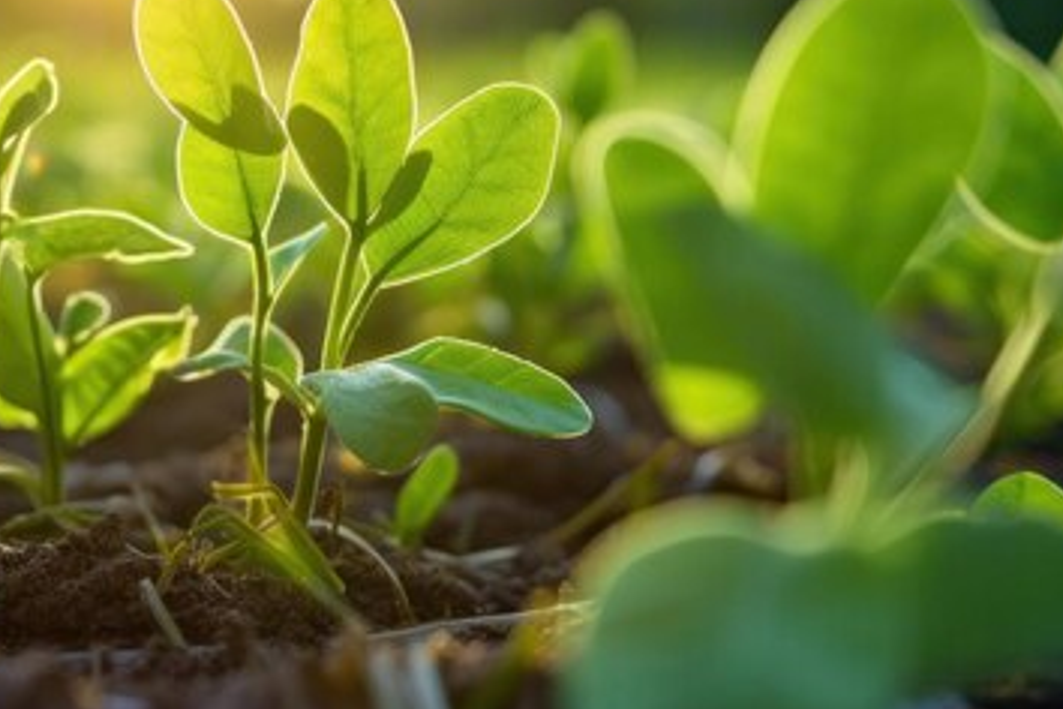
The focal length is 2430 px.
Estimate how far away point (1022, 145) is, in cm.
34.3
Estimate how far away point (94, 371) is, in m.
0.387
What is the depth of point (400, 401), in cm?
29.8
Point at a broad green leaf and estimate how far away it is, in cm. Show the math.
Location: (755, 313)
Opposite edges: (593, 148), (923, 455)
Size in the image = √((923 − 593)² + (455 − 148)²) = 451 px
Actual size ≈ 4.6 cm
Depth = focal length × actual size / size in the image = 2430 × 4.6 / 451 = 24.8 cm
